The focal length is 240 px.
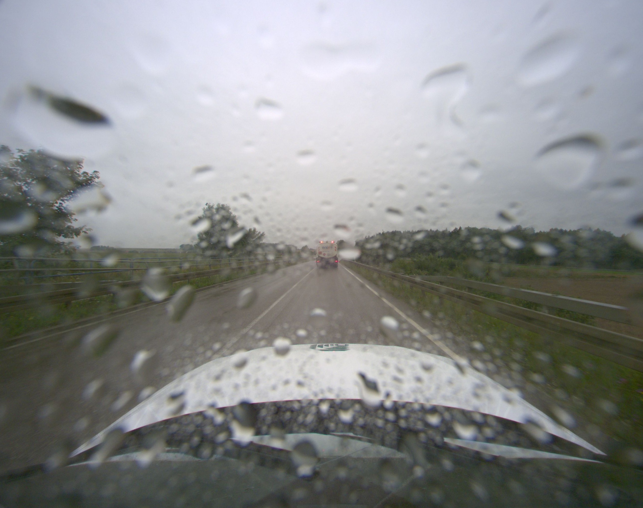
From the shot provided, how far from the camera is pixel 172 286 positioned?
10.3 meters

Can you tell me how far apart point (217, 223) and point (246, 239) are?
10.7 m

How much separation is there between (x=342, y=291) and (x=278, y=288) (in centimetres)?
309

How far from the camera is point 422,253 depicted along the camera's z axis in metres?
23.6

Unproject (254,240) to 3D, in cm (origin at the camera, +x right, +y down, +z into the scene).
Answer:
(-1134, -196, 3842)

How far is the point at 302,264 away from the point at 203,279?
48.6 ft

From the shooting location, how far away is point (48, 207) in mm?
11368

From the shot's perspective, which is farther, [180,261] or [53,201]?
[180,261]

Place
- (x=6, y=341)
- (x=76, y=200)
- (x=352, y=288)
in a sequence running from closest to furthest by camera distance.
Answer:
(x=6, y=341)
(x=352, y=288)
(x=76, y=200)

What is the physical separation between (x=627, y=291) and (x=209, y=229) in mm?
104967

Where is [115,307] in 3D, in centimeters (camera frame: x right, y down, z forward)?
(-567, 146, 649)

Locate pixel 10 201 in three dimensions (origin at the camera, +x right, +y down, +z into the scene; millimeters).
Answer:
(-13315, -2152, 10162)

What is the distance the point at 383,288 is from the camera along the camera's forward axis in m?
10.0

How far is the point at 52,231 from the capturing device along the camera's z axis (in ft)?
35.9

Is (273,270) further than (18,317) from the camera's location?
Yes

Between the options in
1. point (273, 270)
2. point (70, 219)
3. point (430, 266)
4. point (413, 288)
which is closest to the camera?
point (413, 288)

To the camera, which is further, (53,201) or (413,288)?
(53,201)

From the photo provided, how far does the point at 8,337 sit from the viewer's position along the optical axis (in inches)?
172

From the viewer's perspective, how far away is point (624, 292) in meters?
64.0

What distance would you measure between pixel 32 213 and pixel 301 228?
1903cm

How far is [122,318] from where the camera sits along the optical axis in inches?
242

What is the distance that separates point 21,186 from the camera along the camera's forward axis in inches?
400

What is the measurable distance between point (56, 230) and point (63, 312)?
8.58 meters
